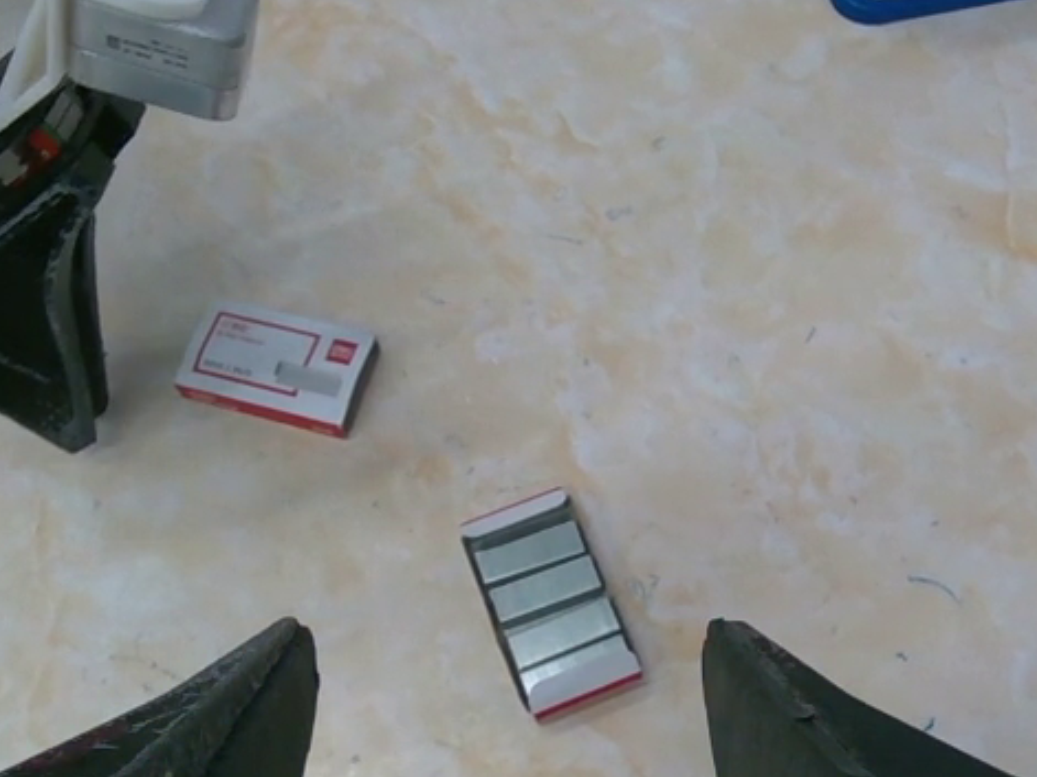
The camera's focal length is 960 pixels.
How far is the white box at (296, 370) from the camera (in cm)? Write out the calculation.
True span ≈ 7.0 cm
Endpoints: (189, 343), (362, 387)
Span in pixels = √((362 − 189)² + (387 − 343)²) = 179 px
Depth = focal length × true span / span in pixels = 960 × 7.0 / 179 = 37.5 cm
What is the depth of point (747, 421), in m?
0.348
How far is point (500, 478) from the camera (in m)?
0.346
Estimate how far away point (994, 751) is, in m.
0.305
